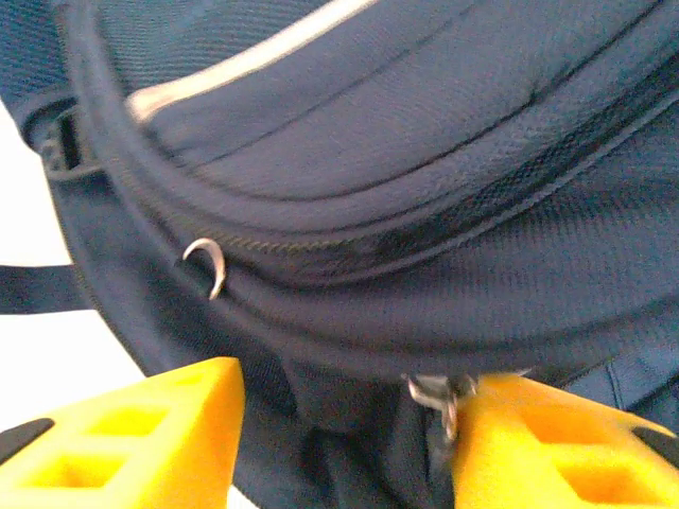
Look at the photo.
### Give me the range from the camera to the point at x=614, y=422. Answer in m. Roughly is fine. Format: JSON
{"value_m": 0.06}

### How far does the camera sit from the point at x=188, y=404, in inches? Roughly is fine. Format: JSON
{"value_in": 3}

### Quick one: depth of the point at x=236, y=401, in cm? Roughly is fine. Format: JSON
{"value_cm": 9}

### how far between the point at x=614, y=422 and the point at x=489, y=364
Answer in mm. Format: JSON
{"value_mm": 21}

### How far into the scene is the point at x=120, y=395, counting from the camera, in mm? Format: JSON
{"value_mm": 73}

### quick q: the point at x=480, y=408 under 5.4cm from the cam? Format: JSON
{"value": false}

